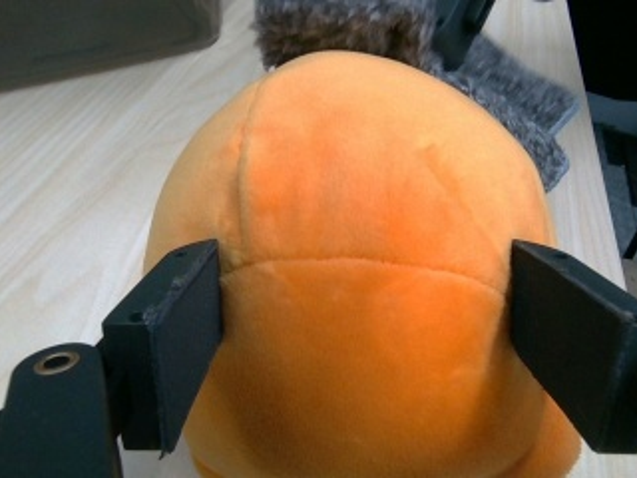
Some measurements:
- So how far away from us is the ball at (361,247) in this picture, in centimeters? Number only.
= 8.2
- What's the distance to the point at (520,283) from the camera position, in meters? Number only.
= 0.085
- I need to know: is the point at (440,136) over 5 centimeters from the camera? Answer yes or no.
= yes
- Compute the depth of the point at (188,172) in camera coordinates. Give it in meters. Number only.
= 0.104
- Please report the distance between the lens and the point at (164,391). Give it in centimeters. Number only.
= 6.3
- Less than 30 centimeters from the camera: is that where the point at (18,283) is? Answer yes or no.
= yes
